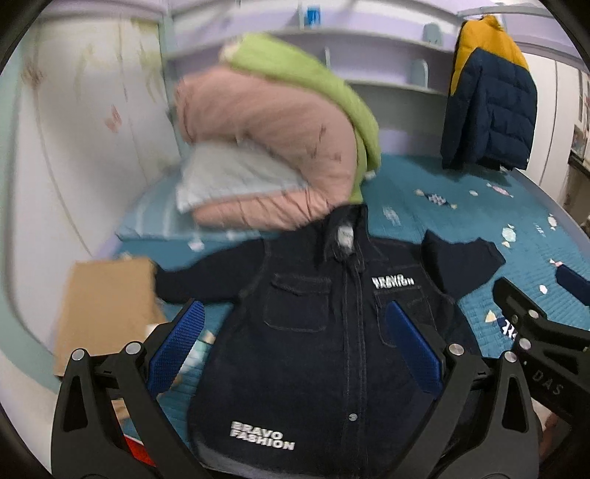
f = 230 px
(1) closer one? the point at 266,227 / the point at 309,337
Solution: point at 309,337
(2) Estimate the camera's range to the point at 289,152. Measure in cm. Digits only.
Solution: 53.5
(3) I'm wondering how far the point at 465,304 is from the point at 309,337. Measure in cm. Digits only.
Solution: 35.4
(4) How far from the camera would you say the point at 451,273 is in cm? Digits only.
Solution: 42.6
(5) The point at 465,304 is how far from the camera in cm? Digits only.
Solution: 38.5
